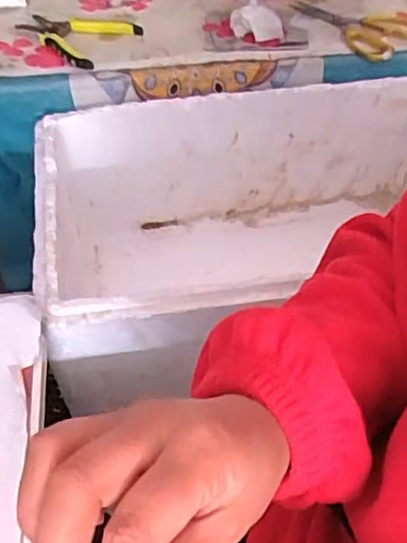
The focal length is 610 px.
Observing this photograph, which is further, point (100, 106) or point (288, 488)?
point (100, 106)

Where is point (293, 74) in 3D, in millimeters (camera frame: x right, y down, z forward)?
(117, -251, 799)

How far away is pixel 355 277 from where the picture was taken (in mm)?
369

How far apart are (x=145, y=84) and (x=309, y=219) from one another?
1.024ft

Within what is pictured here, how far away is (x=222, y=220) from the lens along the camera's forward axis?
0.912 meters

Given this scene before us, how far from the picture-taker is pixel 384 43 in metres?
0.803

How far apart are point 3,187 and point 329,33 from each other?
48.2cm

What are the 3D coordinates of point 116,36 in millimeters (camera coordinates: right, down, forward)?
(-112, -306, 840)

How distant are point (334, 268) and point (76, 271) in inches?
21.12

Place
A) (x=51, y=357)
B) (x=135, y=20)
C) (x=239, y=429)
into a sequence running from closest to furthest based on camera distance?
(x=239, y=429), (x=51, y=357), (x=135, y=20)

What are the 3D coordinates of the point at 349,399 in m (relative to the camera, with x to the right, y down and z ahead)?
(0.070, 0.062, 0.287)

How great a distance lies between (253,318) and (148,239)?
23.21 inches

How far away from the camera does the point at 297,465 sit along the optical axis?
28.4cm

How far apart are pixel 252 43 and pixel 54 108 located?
267mm

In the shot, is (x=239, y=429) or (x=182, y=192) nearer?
(x=239, y=429)

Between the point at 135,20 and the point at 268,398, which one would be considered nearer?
the point at 268,398

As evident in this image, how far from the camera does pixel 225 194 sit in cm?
88.7

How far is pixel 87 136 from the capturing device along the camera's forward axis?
0.792m

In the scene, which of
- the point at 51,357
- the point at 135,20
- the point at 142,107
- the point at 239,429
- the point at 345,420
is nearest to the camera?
the point at 239,429

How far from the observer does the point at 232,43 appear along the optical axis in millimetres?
818

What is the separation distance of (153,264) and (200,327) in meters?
0.309

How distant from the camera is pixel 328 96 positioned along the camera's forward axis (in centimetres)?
79.8

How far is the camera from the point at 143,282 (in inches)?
33.63
